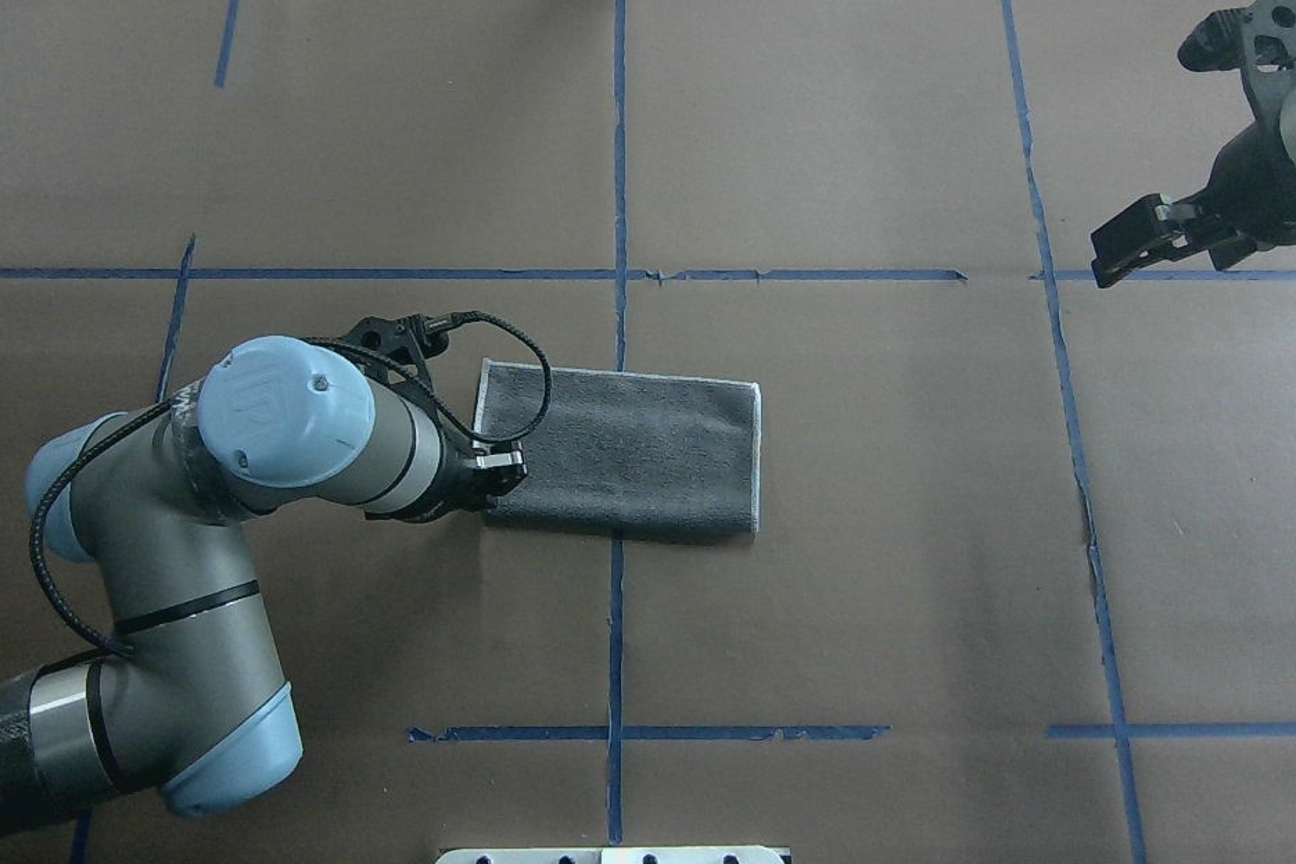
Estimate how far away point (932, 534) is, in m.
0.817
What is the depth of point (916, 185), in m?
0.936
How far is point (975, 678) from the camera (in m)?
0.772
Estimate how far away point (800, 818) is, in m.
0.735
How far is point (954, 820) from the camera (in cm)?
73.6
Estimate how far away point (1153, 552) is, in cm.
81.1
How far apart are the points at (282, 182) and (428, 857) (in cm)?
61.5
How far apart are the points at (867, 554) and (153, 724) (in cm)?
54.0
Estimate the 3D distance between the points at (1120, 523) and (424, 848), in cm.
61.9
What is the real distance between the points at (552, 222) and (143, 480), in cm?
48.9
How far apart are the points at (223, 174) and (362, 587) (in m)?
0.431
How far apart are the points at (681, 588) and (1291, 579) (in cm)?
50.3
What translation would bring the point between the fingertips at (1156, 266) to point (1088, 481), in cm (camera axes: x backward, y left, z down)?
-13.2, -1.2, 16.7
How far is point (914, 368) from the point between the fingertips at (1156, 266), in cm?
22.2
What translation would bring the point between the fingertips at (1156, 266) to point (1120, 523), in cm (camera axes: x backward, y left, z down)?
-12.2, -3.4, 20.1
